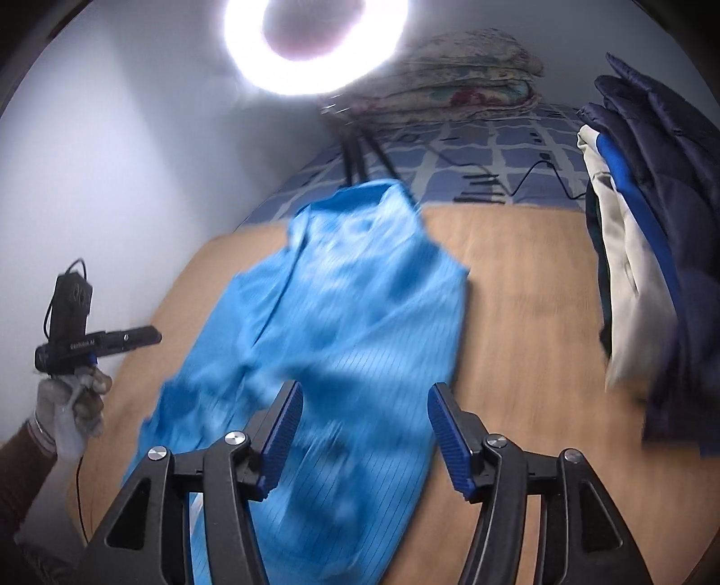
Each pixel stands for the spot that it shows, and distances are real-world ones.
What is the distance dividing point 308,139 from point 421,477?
938 millimetres

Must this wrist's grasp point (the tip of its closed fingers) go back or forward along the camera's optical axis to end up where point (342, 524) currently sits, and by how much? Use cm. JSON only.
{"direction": "forward", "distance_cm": 3.1}

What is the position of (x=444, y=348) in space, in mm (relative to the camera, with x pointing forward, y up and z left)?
(233, -32, -68)

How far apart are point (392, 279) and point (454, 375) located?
0.118 metres

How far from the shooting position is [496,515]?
49mm

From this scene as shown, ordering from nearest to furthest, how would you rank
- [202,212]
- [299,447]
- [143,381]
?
[299,447], [143,381], [202,212]

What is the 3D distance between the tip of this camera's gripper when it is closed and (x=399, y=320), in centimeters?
14.0

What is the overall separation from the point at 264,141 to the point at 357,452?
0.763 metres

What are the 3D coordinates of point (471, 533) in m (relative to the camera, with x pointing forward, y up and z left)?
(0.146, -0.164, -0.078)

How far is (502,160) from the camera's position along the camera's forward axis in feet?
1.637

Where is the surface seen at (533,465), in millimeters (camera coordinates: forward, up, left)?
(68, -50, -54)

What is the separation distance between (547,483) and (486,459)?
2.4cm

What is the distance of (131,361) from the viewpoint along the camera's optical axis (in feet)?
1.362

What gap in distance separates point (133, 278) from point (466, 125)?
3.155 ft

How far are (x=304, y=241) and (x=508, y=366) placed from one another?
310 mm

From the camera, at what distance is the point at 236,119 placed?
53.2 cm

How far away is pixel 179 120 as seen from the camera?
401mm

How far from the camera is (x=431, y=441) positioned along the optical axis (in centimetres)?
19.0

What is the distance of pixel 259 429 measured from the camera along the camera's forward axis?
0.282ft

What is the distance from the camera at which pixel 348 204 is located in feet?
1.329

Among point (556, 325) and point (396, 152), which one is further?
point (396, 152)

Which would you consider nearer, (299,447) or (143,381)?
(299,447)

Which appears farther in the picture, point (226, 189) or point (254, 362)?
point (226, 189)

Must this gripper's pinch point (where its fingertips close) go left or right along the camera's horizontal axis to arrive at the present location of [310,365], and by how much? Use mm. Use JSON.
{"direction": "left", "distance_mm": 52}

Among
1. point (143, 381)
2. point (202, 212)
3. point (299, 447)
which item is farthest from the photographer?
point (202, 212)

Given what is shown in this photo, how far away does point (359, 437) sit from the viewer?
20.3cm

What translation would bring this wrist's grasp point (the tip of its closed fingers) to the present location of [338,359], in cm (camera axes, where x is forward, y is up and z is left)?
(12.5, -0.9, 2.6)
